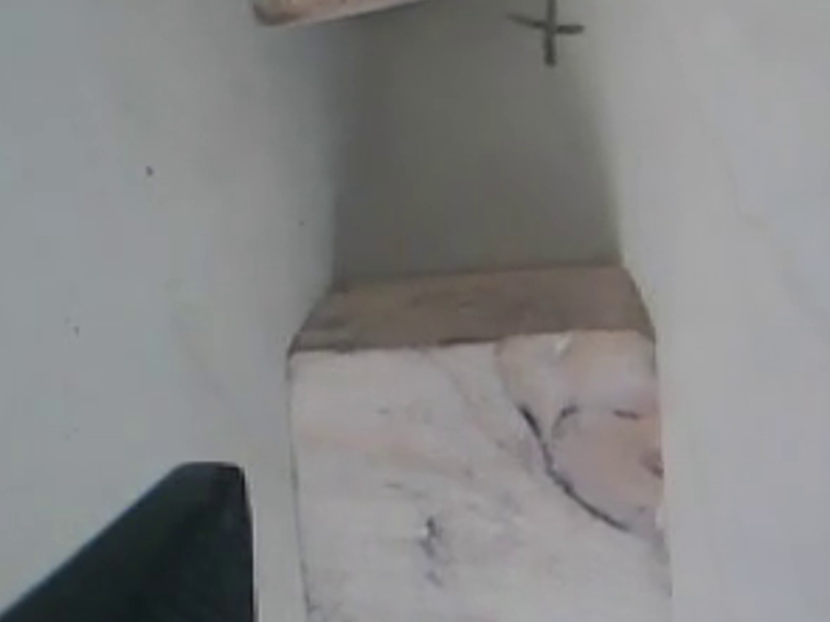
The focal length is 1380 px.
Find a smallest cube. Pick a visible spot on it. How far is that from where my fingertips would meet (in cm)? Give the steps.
Where the fingertips would meet: at (563, 553), depth ~ 12.0 cm
Smallest cube: at (476, 412), depth ~ 14.6 cm
Forward = object depth - fingertip depth = 14.6 - 12.0 = 2.6 cm
Right of the fingertips ~ -0.9 cm
Down from the fingertips ~ -0.8 cm
Distance = sqrt(forward**2 + right**2 + down**2) = sqrt(2.6**2 + (-0.9)**2 + (-0.8)**2) = 2.9 cm
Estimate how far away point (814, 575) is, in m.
0.191
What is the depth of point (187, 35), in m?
0.179
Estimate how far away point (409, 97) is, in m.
0.181
